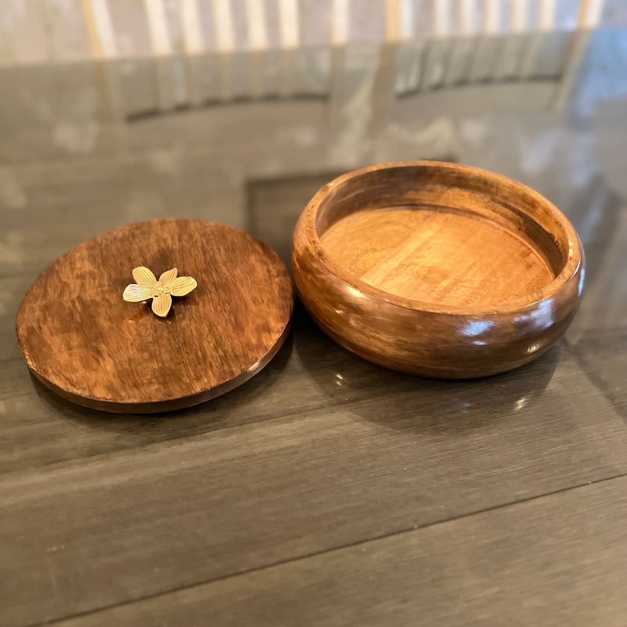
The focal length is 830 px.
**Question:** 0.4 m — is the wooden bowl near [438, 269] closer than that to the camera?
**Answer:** no

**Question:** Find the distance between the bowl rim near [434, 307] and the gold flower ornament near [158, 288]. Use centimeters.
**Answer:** 23.6 cm

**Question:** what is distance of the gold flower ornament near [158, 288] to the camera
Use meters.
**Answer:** 0.699 m

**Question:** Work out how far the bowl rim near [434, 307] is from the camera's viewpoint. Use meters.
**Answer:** 0.620 m

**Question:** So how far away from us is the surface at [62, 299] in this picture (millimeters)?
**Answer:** 700 mm

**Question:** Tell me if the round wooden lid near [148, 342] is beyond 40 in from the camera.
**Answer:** no

